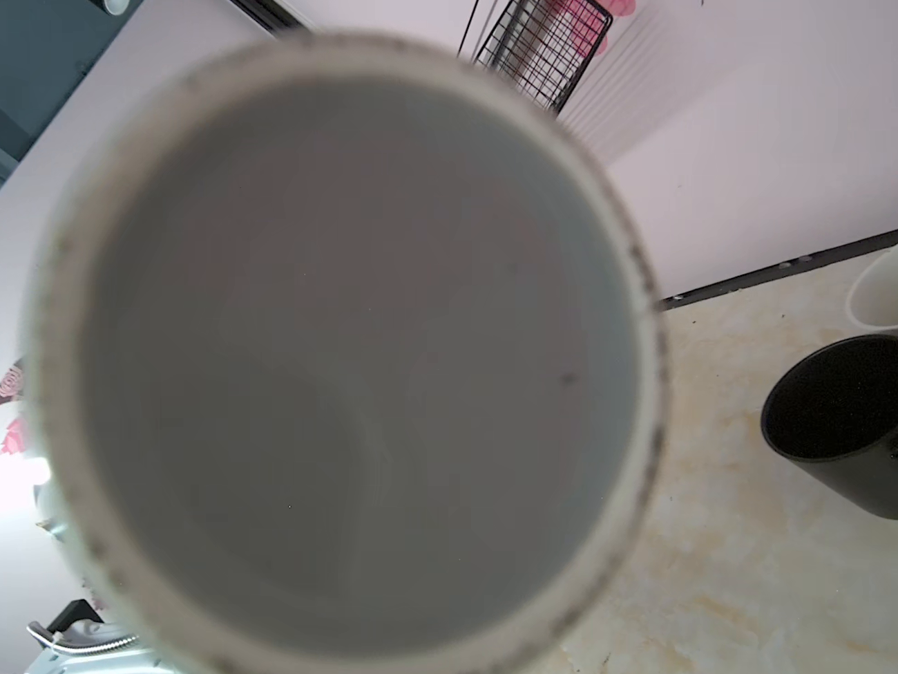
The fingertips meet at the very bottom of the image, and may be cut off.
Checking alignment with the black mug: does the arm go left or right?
That's right.
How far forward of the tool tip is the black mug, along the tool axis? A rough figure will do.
Approximately 21cm.
